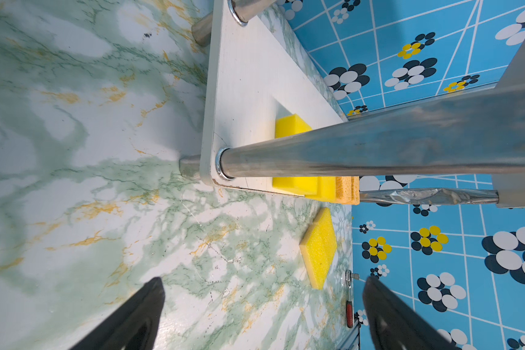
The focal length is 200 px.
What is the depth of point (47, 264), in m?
0.14
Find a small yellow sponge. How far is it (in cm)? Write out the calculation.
Position in the image: (317, 245)
Edges: (308, 274), (330, 213)
Size in the image = √((330 − 308)² + (274 − 213)²) = 65 px
Real size ≈ 15.9 cm
Distance = focal length × real size / size in the image = 200 × 15.9 / 65 = 48.9 cm
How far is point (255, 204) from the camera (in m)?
0.32
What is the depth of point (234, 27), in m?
0.21
